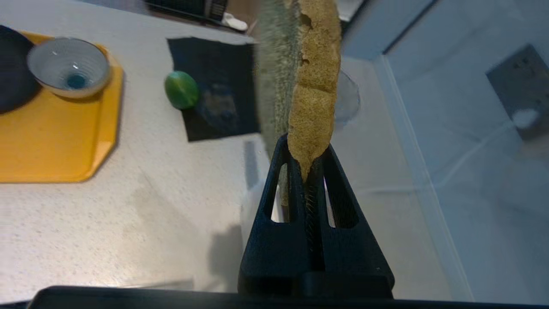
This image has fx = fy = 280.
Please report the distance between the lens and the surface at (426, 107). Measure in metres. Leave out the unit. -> 0.763
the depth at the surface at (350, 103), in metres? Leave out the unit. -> 0.703
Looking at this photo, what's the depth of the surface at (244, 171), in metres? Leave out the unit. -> 0.594
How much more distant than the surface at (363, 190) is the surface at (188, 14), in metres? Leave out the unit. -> 1.070
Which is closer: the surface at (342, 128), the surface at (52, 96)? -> surface at (52, 96)
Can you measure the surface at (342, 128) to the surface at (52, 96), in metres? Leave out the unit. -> 0.647
